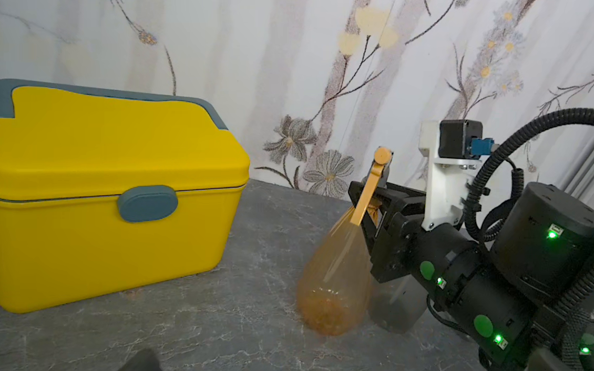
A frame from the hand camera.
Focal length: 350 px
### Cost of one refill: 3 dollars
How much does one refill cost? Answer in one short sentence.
One refill costs 3 dollars.

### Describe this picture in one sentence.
A black robot arm with green lights is beside a see-through amber bottle, with a yellow lidded box to the left and a flower-patterned wall behind.

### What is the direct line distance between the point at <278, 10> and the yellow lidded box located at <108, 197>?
37.5 cm.

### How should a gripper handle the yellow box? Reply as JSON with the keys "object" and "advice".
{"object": "yellow box", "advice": "Check that the lid is closed, then hold the box firmly on both sides and keep it level, rather than lifting it by the front latch."}

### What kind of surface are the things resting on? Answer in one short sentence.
They are on a dark grey surface with a veined, stone-like pattern.

